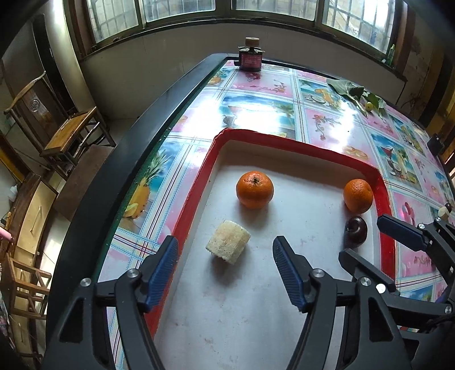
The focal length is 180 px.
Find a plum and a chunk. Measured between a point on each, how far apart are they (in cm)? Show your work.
Plum: pixel (355, 231), depth: about 12.7 cm
Chunk: pixel (228, 242), depth: about 12.5 cm
Gap in the image plane: about 11.8 cm
Depth gap = 12.7 - 12.5 = 0.2 cm
Straight-line distance = sqrt(gap in the image plane^2 + depth gap^2) = sqrt(11.8^2 + 0.2^2) = 11.8 cm
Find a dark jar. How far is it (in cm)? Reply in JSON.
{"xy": [250, 58], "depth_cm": 32.8}
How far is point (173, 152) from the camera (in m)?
0.21
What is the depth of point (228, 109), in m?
0.26
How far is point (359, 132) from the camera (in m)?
0.24
